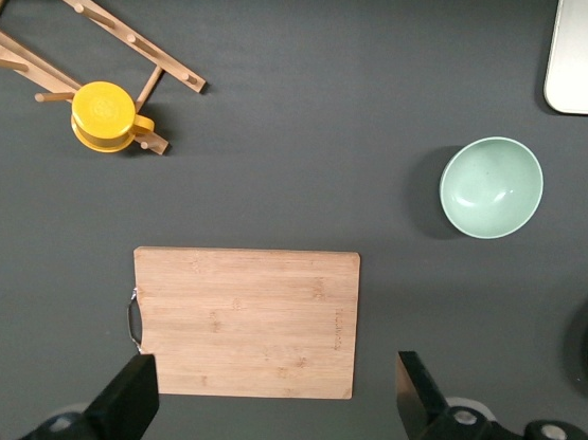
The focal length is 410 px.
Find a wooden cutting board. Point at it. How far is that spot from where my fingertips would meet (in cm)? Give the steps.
Where the fingertips would meet: pixel (278, 379), depth ≈ 16.4 cm
Wooden cutting board: pixel (243, 323), depth ≈ 62.2 cm
Ahead = object depth - fingertip depth = 62.2 - 16.4 = 45.8 cm
Right of the fingertips ≈ -8.2 cm
Down from the fingertips ≈ 8.7 cm
Distance = sqrt(ahead^2 + right^2 + down^2) = sqrt(45.8^2 + (-8.2)^2 + 8.7^2) = 47.3 cm
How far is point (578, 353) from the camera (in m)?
0.65
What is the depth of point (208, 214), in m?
0.60
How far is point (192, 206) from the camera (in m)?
0.60
